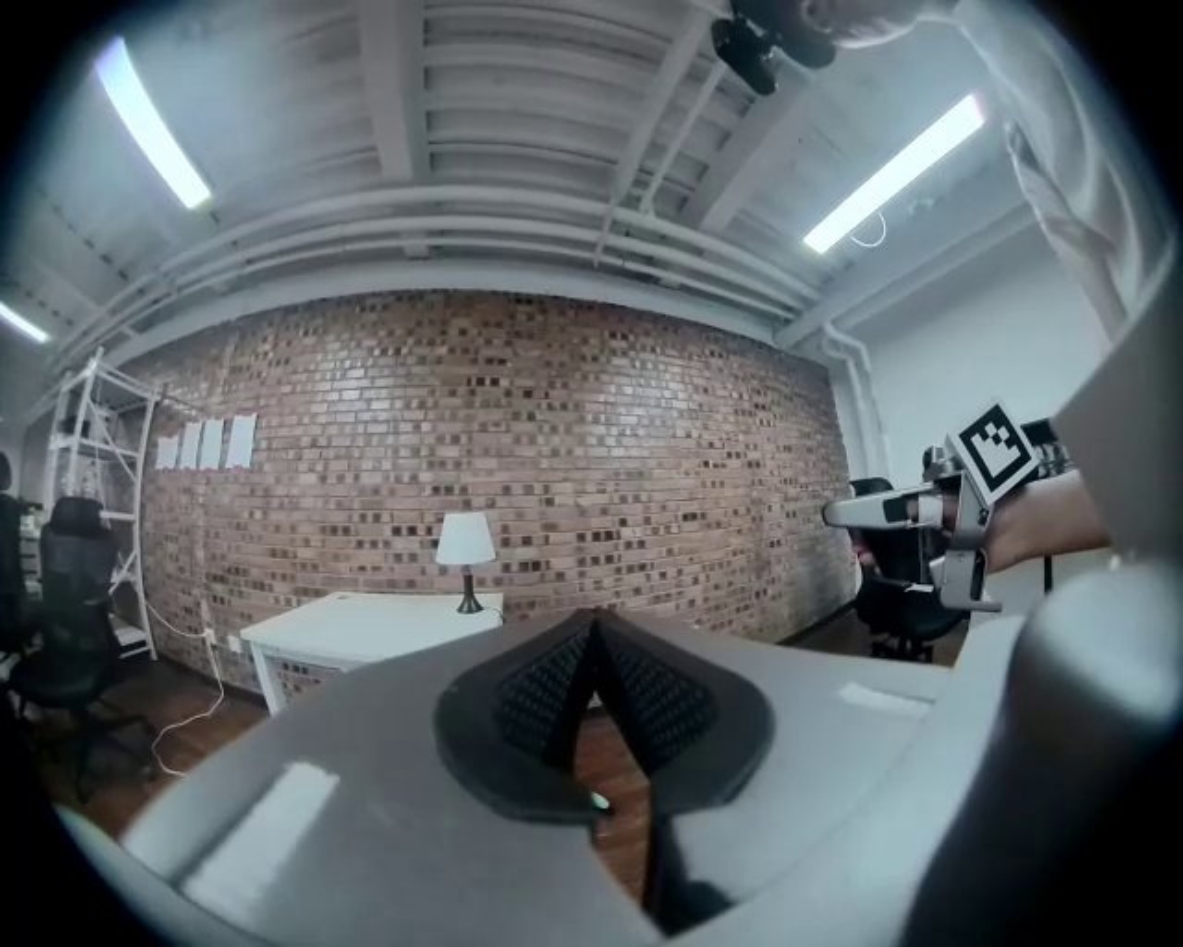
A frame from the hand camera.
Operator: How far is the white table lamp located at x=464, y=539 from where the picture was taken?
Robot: 35.5 in.
